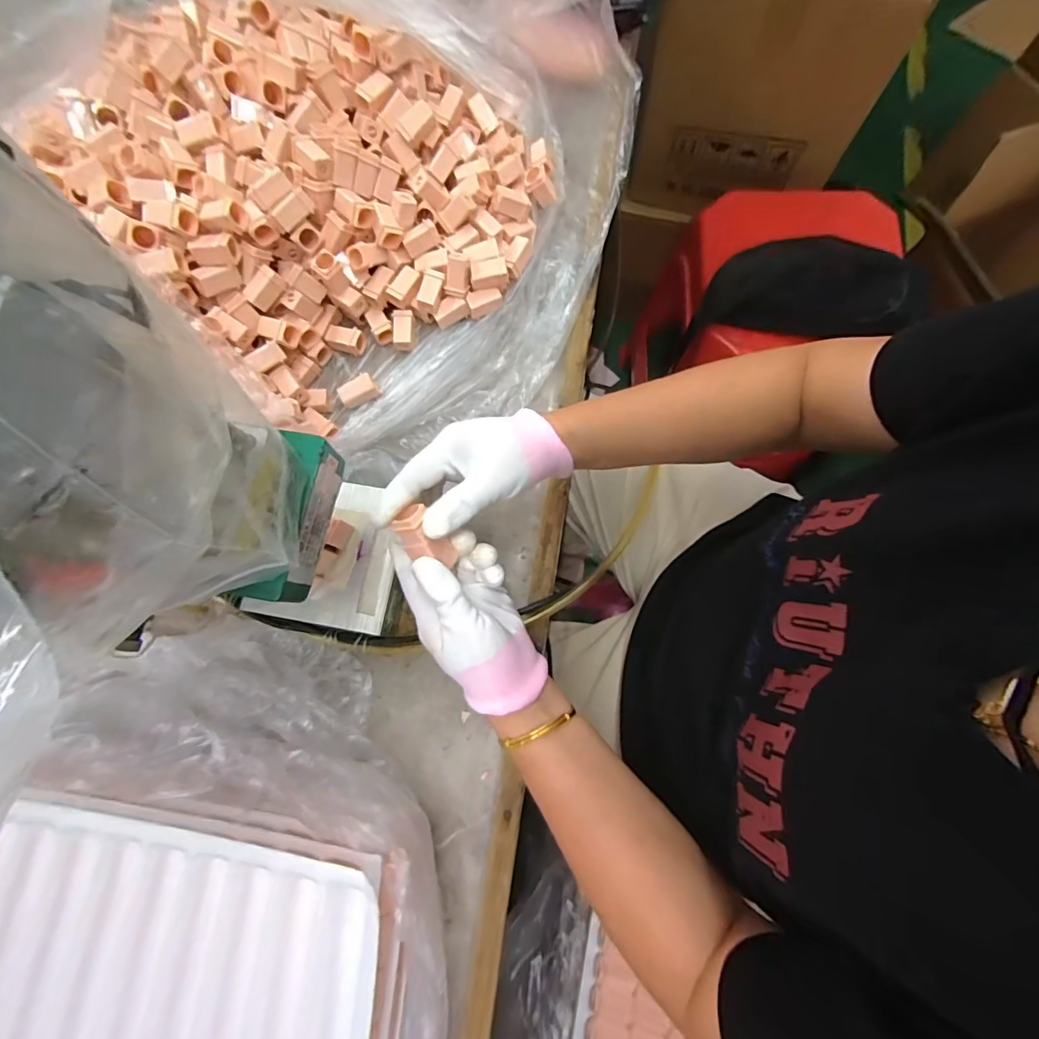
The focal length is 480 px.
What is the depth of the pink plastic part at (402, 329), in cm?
48.9
